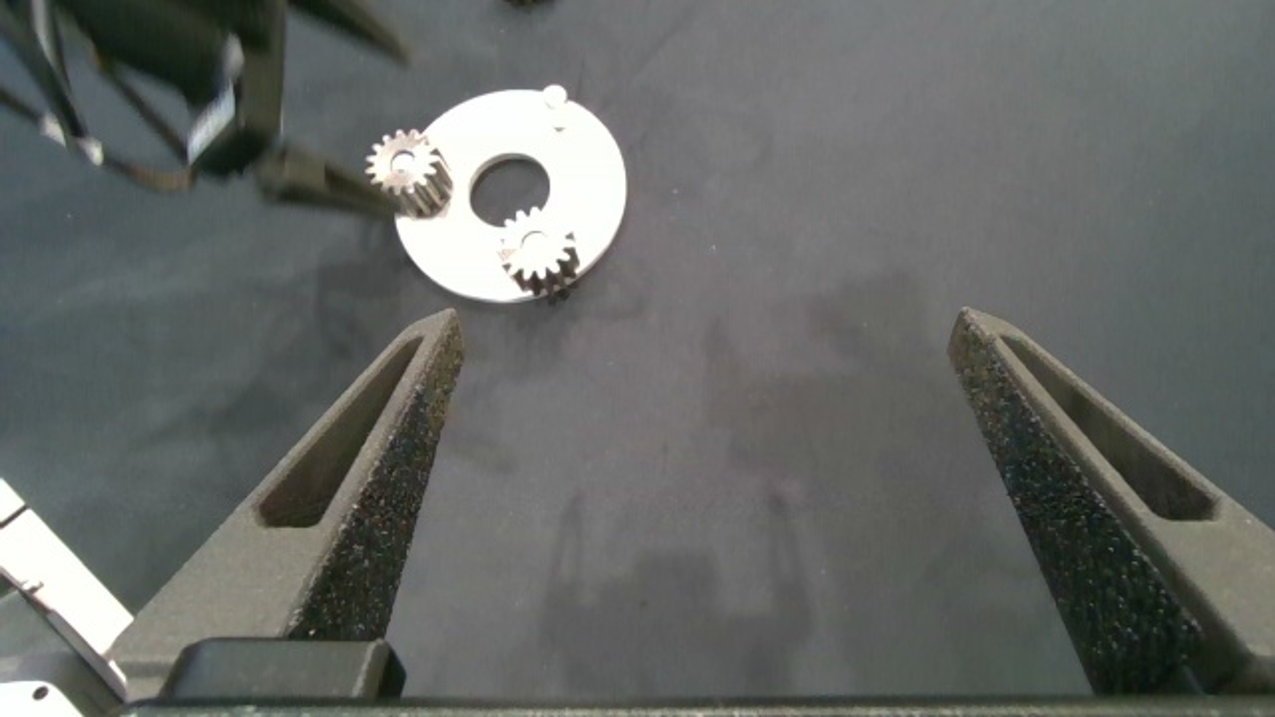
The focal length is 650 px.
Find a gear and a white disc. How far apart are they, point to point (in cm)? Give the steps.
Gear: pixel (409, 172), depth ≈ 36.5 cm
White disc: pixel (520, 122), depth ≈ 40.0 cm
Difference in the image plane ≈ 7.0 cm
Depth difference = 40.0 − 36.5 = 3.5 cm
Total distance = √(difference in the image plane² + depth difference²) = √(7.0² + 3.5²) = 7.8 cm
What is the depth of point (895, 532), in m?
0.33
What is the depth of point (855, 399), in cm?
34.8
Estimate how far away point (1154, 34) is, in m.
0.40
